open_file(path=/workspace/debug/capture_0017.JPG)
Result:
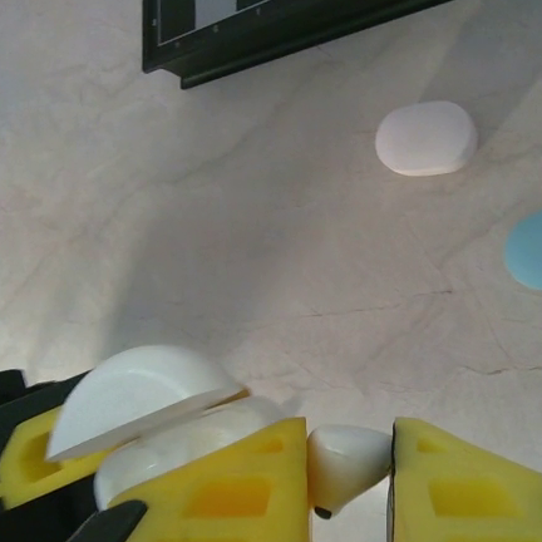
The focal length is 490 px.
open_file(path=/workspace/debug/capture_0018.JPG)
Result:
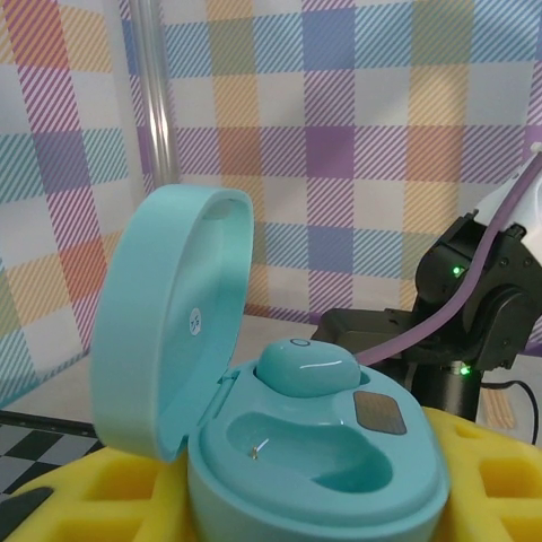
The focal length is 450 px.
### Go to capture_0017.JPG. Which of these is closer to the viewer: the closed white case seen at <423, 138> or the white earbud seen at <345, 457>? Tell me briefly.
The nearer one is the white earbud.

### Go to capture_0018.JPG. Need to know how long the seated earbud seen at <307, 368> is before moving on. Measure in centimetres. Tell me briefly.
About 2.0 centimetres, I think.

